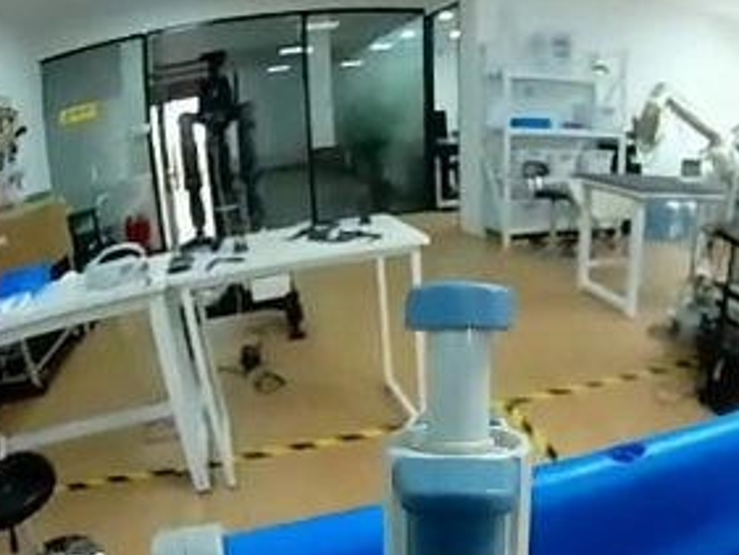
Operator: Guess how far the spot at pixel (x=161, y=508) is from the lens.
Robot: 170.3 cm
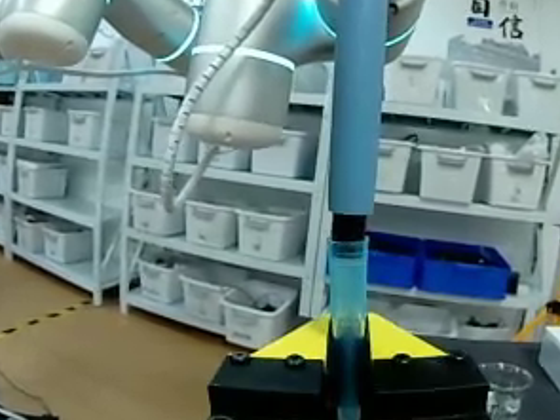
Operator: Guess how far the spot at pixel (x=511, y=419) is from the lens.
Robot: 33.9 cm
